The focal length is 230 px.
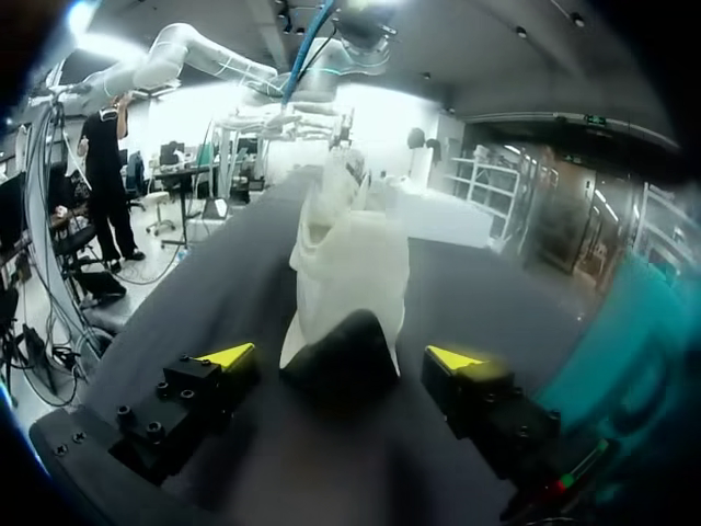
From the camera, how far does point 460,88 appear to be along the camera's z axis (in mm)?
3049

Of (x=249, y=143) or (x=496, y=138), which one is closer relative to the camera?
(x=249, y=143)

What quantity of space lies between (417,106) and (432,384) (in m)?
5.483

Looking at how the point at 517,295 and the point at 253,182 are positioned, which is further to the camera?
the point at 253,182

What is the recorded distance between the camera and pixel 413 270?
352 mm

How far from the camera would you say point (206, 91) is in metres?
2.900

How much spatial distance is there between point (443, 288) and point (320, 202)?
0.227 m

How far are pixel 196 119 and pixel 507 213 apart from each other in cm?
574.8

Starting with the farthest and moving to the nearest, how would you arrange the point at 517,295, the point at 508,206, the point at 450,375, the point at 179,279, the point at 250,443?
the point at 508,206 > the point at 517,295 > the point at 179,279 > the point at 250,443 > the point at 450,375

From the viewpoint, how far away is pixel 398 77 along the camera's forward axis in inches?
139.11

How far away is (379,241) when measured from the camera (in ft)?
0.377

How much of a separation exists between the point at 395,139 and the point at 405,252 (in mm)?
5157

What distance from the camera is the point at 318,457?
0.101 meters

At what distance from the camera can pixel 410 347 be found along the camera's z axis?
19.8 centimetres

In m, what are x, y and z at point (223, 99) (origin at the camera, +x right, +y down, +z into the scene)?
(-2.258, -3.175, 3.127)

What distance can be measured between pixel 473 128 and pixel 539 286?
5.627 metres

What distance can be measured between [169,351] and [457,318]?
300 mm

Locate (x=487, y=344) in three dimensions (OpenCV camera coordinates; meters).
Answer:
(0.159, 0.086, 0.207)

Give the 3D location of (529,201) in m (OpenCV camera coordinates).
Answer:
(2.732, -0.945, 2.459)

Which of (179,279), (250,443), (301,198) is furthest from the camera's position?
(301,198)

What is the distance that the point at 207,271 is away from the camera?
0.860 ft

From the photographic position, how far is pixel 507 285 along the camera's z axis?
35.3 cm

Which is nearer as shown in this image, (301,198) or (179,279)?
(179,279)
